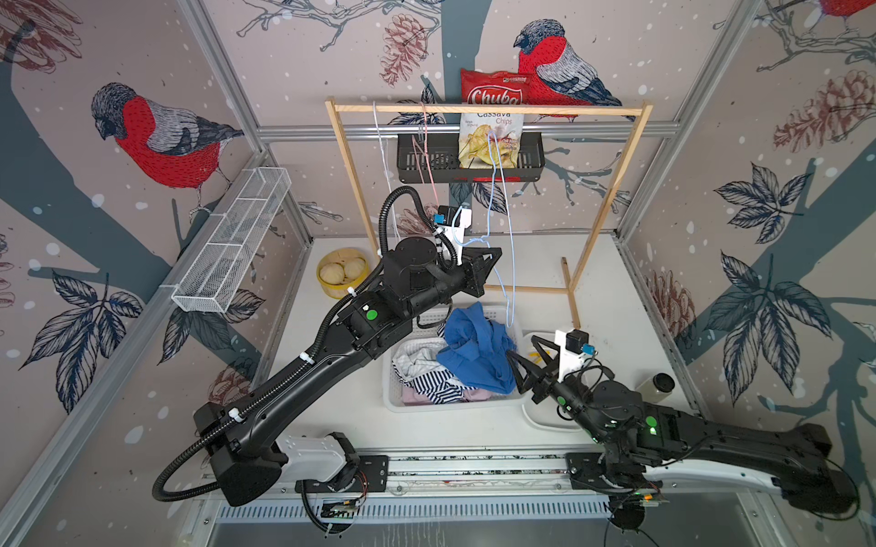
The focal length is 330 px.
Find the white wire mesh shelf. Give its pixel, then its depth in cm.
(254, 209), 87.4 cm
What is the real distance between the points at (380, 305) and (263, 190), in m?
0.68
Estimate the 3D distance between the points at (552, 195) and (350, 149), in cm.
75.9
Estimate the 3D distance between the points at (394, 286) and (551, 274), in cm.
80.2
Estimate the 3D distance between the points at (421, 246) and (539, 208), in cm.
88.4
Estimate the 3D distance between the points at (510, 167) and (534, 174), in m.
0.09
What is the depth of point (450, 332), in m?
0.88
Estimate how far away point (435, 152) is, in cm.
97.2
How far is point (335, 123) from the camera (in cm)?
66.0
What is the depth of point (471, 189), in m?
1.17
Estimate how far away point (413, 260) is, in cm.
43.5
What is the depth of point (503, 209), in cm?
123.7
